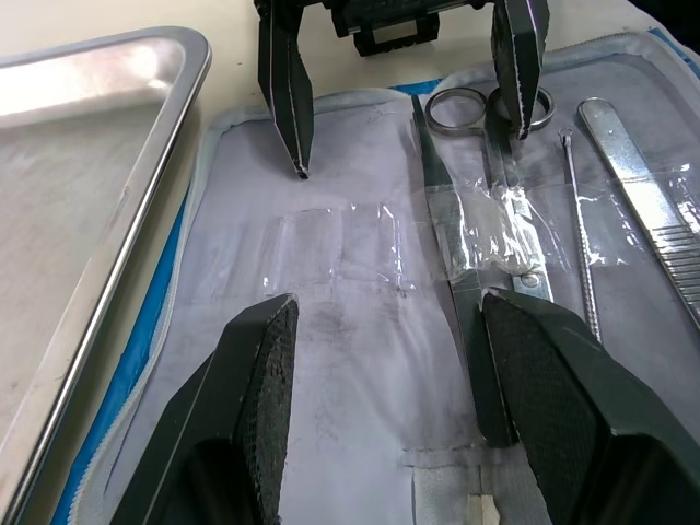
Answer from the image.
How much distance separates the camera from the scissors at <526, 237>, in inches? 4.8 in
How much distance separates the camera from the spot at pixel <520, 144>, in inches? 5.7 in
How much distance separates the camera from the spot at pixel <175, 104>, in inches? 6.6 in
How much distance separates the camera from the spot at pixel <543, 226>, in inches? 4.9 in
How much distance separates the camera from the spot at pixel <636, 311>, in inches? 4.1 in
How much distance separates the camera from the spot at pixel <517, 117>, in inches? 5.4 in
